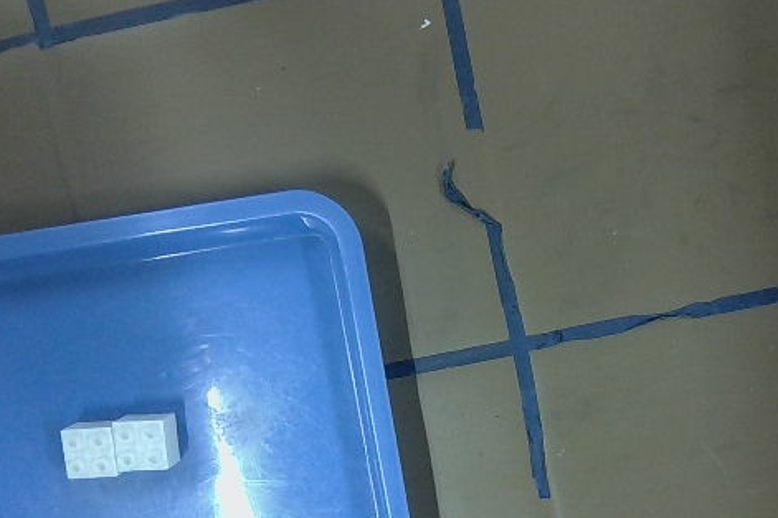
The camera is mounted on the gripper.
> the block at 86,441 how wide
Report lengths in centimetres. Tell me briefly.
Probably around 3.0 centimetres.
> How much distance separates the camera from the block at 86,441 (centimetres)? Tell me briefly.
Looks like 47.4 centimetres.
